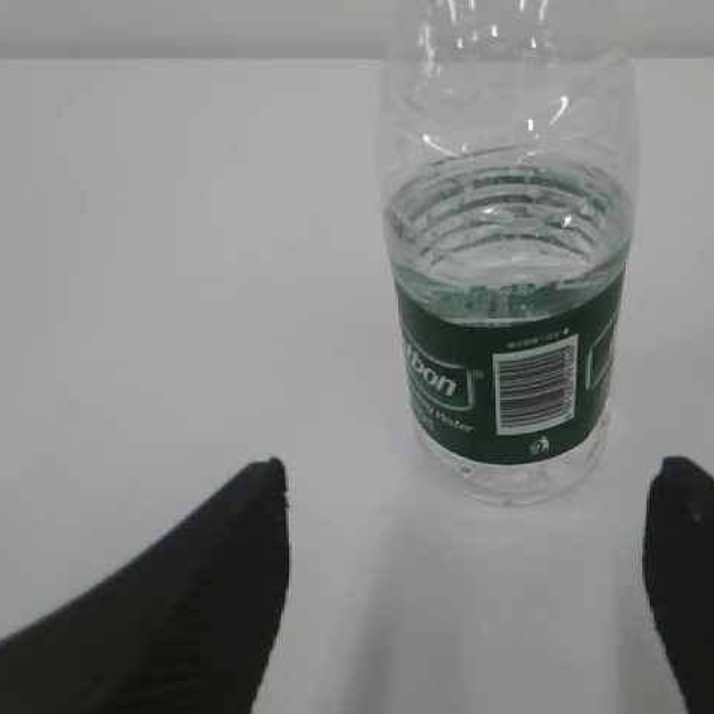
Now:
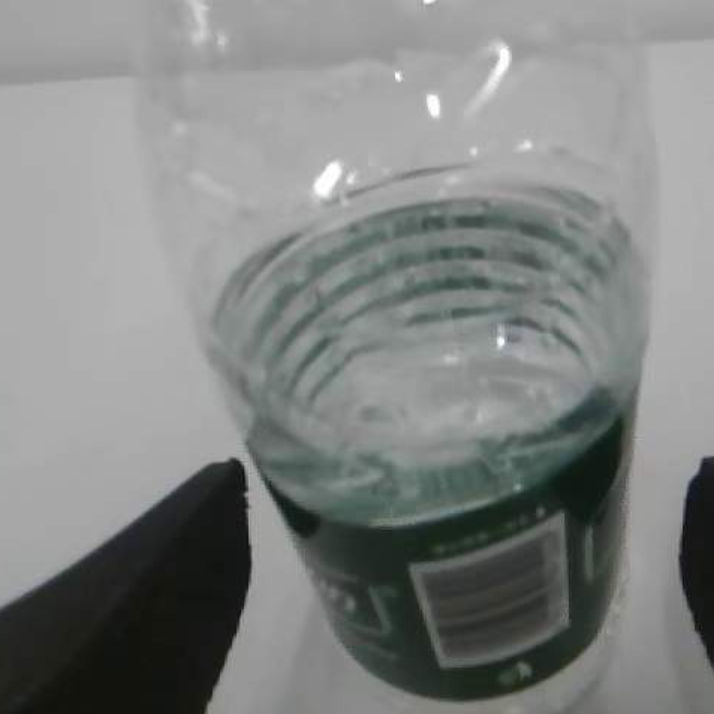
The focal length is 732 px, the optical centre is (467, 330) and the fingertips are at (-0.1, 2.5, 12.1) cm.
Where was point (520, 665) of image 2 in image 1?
[543, 439]
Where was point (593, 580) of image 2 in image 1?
[589, 389]
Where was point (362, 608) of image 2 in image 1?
[459, 389]
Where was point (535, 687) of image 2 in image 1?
[549, 460]
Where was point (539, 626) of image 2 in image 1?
[557, 412]
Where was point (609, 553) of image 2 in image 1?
[600, 377]
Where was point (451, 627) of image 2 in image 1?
[508, 402]
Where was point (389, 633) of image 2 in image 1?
[472, 407]
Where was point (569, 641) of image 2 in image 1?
[572, 432]
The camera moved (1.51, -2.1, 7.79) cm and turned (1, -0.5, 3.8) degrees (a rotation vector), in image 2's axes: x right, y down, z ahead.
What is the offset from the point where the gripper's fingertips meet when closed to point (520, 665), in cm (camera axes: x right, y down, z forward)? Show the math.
Match in image 1: (543, 439)
Lens distortion: small
With the camera's turn undone = (543, 439) rotated by (-1, 0.5, -3.8) degrees = (557, 447)
Disparity in y = 447 - 665 = -218 px
Pixels from centre = 447 - 330 = 117 px
Depth = (focal length × move down - pixels from centre × move ahead) / disparity = (732 × (-2.1) - 117 × 7.79) / (-218) = (-1537.2 - 911.43) / (-218) = -2448.63 / (-218) = 11.2 cm
Right of the camera = (x - centre x) × depth / focal length = (520 - 467) × 11.2 / 732 = 0.8 cm
Down from the camera = (y - centre y) × depth / focal length = (665 - 330) × 11.2 / 732 = 5.1 cm
Offset = (right, down, depth) - fingertips = (0.8, 5.1, 11.2) - (-0.1, 2.5, 12.1) = (0.9, 2.6, -0.9) cm
Between the fingers? no
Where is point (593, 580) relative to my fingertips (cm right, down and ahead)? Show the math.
Match in image 1: (589, 389)
Lens distortion: small
With the camera's turn undone = (589, 389) rotated by (-1, 0.5, -3.8) degrees = (600, 394)
Disparity in y = 394 - 580 = -186 px
Pixels from centre = 394 - 330 = 64 px
Depth = (focal length × move down - pixels from centre × move ahead) / disparity = (732 × (-2.1) - 64 × 7.79) / (-186) = (-1537.2 - 498.56) / (-186) = -2035.76 / (-186) = 10.9 cm
Right of the camera = (x - centre x) × depth / focal length = (593 - 467) × 10.9 / 732 = 1.9 cm
Down from the camera = (y - centre y) × depth / focal length = (580 - 330) × 10.9 / 732 = 3.7 cm
Offset = (right, down, depth) - fingertips = (1.9, 3.7, 10.9) - (-0.1, 2.5, 12.1) = (2.0, 1.2, -1.2) cm
Between the fingers? yes
